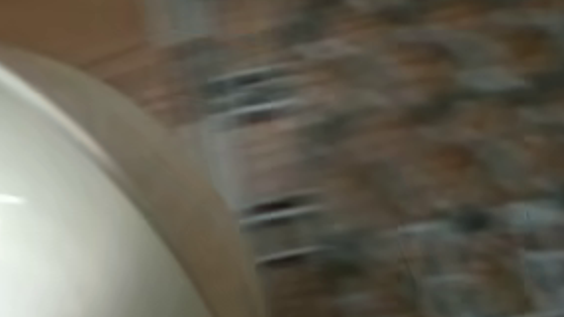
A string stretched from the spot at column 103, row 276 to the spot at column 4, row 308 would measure 2.2 cm.
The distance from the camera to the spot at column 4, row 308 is 13.3 cm.
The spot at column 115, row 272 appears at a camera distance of 13.4 cm.
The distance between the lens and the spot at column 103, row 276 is 13.4 cm.
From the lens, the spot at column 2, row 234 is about 13.3 cm away.
